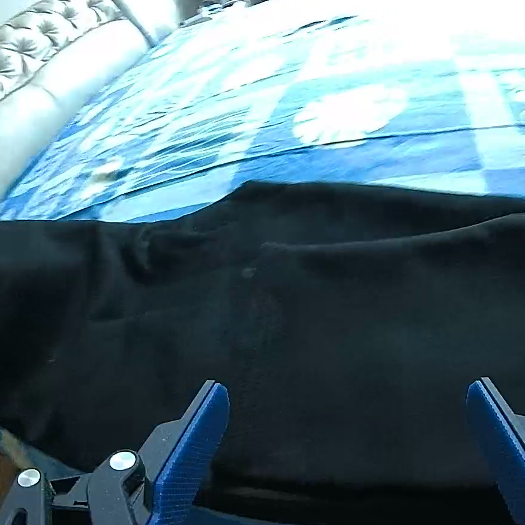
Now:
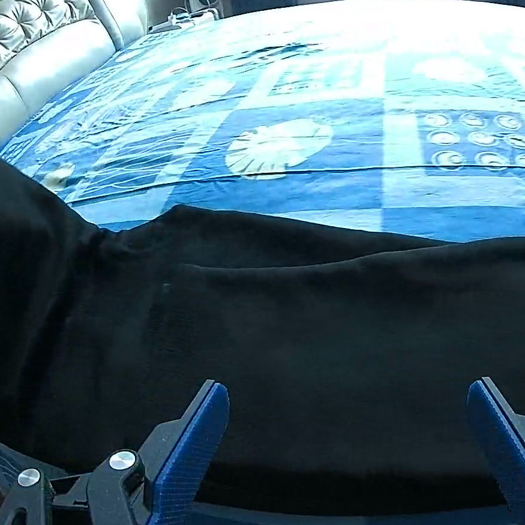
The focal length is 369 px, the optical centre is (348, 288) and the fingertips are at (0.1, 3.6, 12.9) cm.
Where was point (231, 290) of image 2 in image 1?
[325, 268]
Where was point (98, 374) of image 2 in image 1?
[166, 374]
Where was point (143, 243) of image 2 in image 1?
[211, 226]
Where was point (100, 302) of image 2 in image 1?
[162, 295]
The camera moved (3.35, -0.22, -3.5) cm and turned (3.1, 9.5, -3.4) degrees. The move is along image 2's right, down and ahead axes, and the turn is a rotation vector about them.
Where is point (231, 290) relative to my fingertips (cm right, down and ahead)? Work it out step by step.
Match in image 1: (325, 268)
Lens distortion: too large to triangulate
Depth ≈ 24.1 cm
Right of the camera ≈ -8.0 cm
Down from the camera ≈ 0.1 cm
Offset = (right, down, depth) − fingertips = (-8.0, 0.1, 24.1) − (0.1, 3.6, 12.9) = (-8.1, -3.5, 11.2) cm
Between the fingers? no
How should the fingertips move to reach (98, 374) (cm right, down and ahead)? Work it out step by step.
Match in image 1: (166, 374)
Lens distortion: too large to triangulate
Depth ≈ 21.3 cm
Right of the camera ≈ -17.9 cm
Down from the camera ≈ 6.1 cm
Offset = (right, down, depth) − fingertips = (-17.9, 6.1, 21.3) − (0.1, 3.6, 12.9) = (-18.0, 2.5, 8.4) cm
Between the fingers? no
